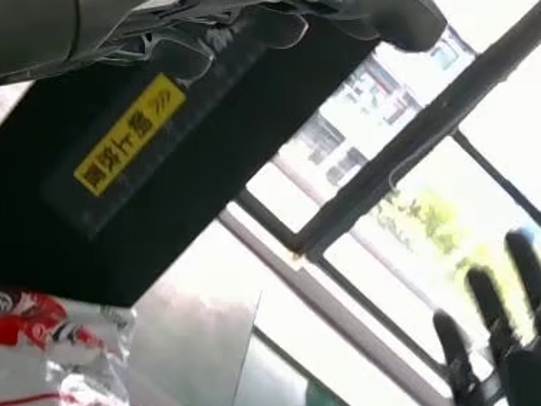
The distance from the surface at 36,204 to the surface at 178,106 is 11.1 cm.
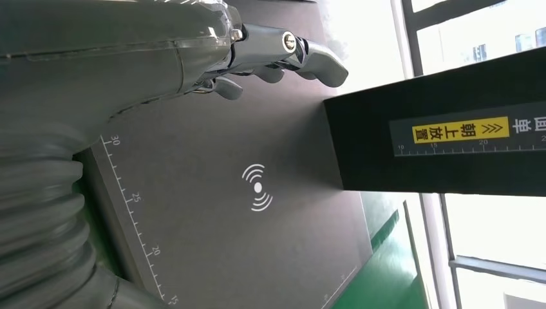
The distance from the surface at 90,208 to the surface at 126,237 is 3.1 cm.
